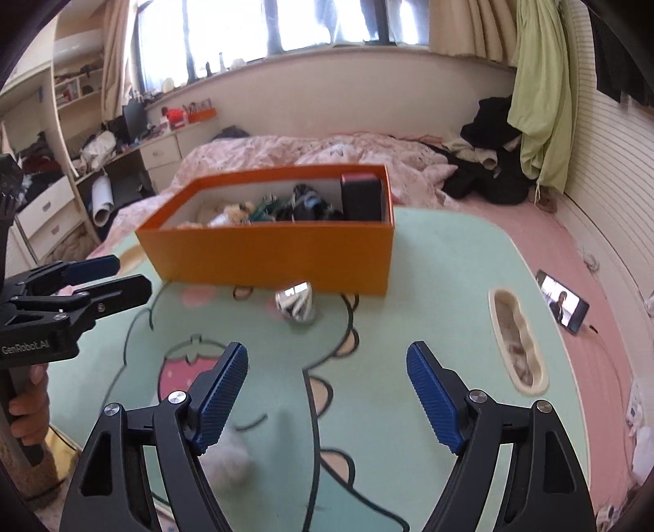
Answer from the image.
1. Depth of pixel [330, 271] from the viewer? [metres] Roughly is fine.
0.19 m
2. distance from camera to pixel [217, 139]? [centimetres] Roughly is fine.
125 cm
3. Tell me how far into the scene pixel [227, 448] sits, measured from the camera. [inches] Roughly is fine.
5 in
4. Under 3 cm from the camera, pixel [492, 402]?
No
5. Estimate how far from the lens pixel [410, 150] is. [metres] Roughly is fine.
0.88 m
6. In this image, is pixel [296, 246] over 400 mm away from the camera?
No
